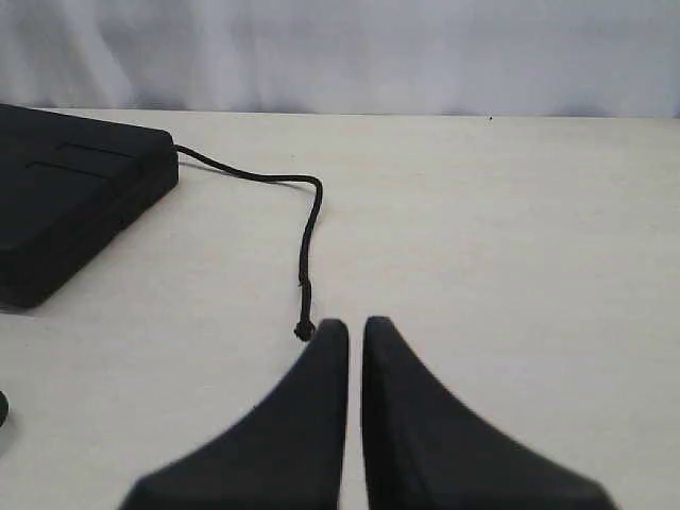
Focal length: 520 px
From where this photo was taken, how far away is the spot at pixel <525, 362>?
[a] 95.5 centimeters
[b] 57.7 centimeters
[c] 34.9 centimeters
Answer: c
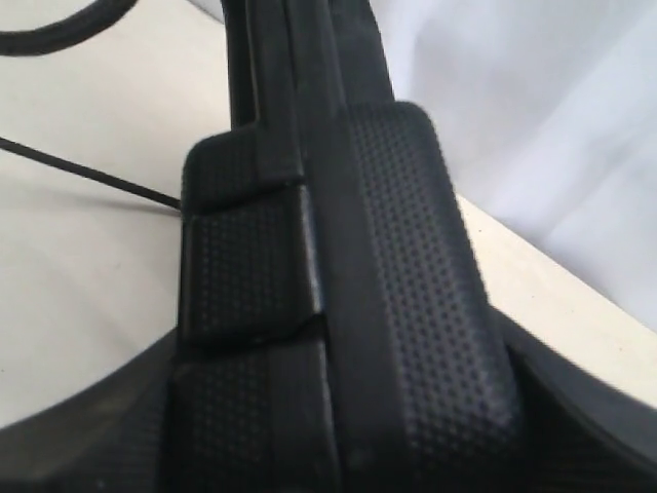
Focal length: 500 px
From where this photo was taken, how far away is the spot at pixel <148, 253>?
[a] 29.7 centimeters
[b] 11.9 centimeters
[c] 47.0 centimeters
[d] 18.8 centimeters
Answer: a
